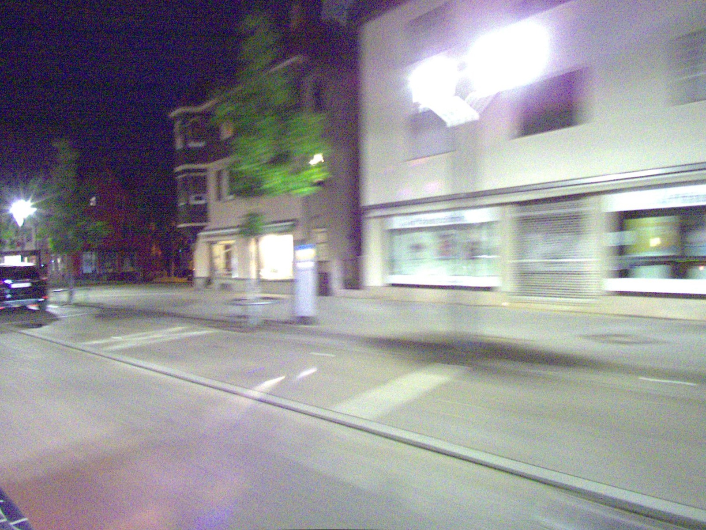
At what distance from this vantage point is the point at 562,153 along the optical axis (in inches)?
428

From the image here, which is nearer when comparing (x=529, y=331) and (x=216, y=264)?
(x=529, y=331)

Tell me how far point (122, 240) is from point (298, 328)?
144 feet

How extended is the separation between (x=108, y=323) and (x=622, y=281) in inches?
487

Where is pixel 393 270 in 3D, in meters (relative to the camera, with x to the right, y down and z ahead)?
(1.36, 0.19, 14.94)

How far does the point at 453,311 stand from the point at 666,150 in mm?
5550

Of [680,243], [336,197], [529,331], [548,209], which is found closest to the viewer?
[529,331]

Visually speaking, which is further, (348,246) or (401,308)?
(348,246)

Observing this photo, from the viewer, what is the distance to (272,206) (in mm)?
18947

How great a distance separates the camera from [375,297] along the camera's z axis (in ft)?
49.5

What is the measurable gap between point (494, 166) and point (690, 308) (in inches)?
210

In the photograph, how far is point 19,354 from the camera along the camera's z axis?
25.0 ft

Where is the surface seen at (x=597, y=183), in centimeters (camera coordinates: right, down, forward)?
(553, -178, 1026)

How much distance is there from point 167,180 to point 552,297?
135 feet

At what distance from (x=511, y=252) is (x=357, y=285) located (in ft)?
19.5

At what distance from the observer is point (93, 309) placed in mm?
14597

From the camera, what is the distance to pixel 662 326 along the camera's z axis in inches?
330

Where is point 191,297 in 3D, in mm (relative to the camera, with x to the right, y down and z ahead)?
(-6787, 1327, 18223)

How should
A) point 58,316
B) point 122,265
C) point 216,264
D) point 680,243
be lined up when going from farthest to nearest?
1. point 122,265
2. point 216,264
3. point 58,316
4. point 680,243

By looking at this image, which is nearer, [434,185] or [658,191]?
[658,191]

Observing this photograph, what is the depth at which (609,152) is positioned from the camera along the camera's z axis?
10180 millimetres

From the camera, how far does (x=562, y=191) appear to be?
10813 mm

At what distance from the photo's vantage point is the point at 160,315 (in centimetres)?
1258
